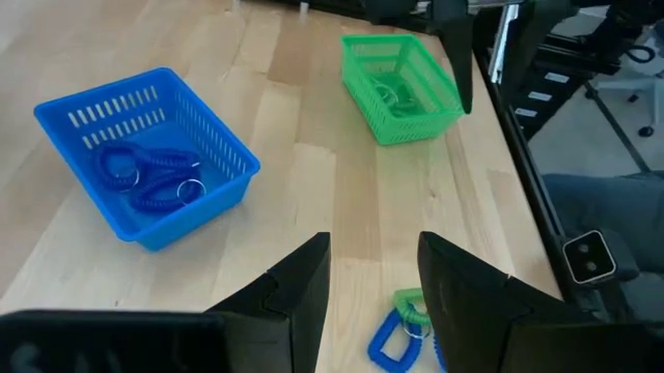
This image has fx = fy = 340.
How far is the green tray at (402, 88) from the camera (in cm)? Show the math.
Physical span ≈ 16.2 cm
Edge pixels: (370, 34), (430, 137)
Span in pixels = √((430 − 370)² + (137 − 34)²) = 119 px
Distance = focal length × physical span / span in pixels = 340 × 16.2 / 119 = 46.3 cm
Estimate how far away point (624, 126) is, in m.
2.213
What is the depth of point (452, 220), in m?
0.372
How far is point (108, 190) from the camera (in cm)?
30.1
